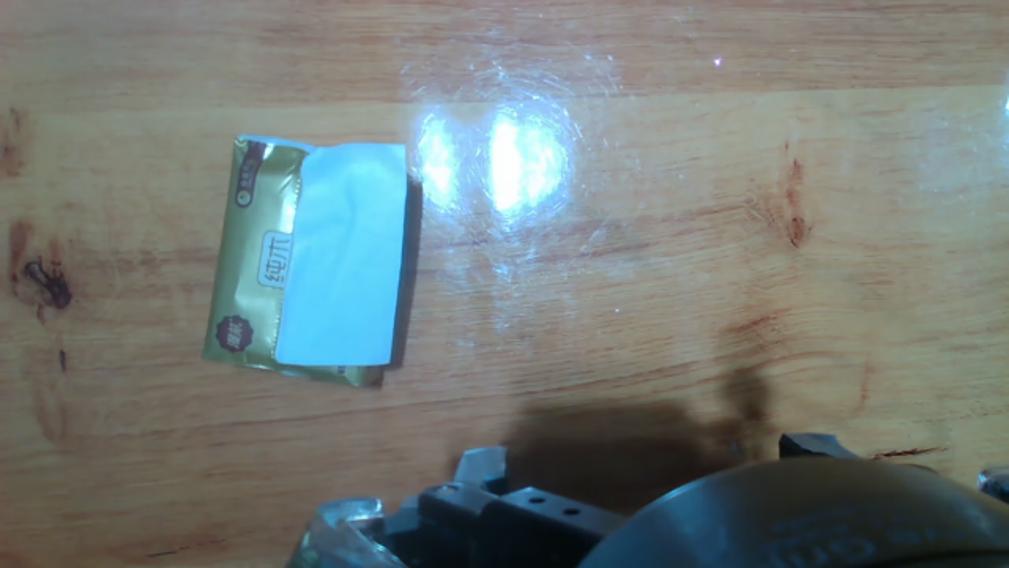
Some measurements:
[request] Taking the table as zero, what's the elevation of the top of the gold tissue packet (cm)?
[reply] 6.1 cm
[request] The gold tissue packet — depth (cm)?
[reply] 36.7 cm
